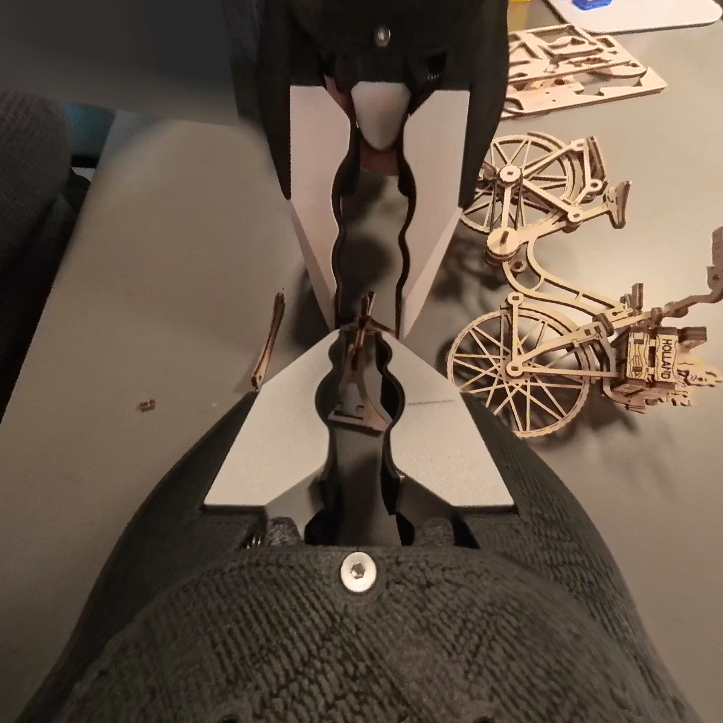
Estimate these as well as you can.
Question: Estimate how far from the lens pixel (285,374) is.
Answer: 10.4 centimetres

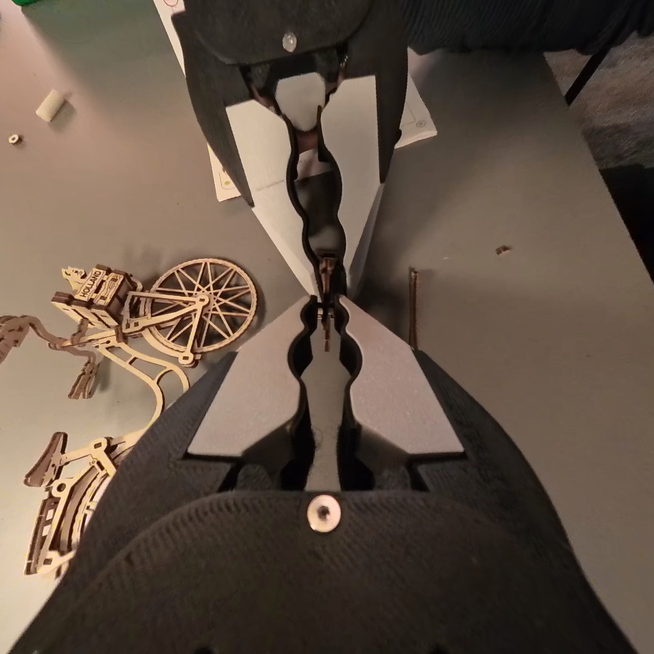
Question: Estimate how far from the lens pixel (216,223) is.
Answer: 19.9 centimetres

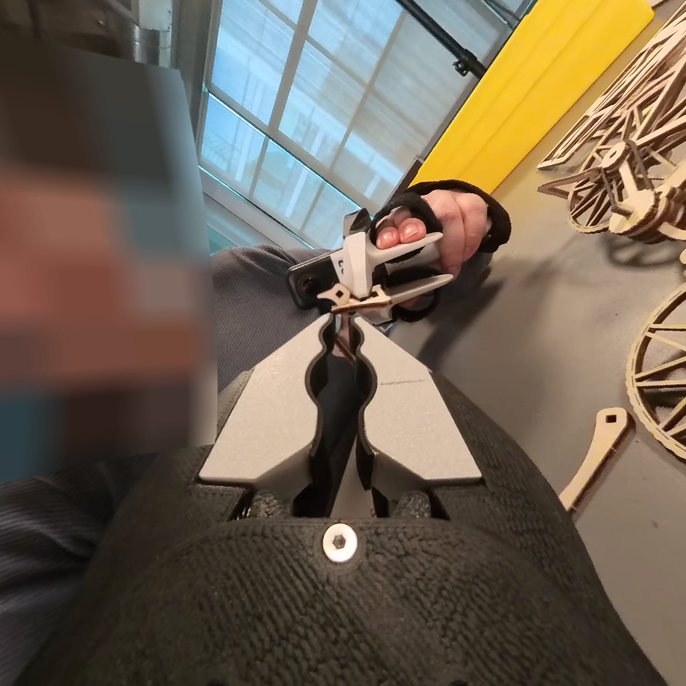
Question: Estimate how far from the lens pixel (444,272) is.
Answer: 21.8 centimetres

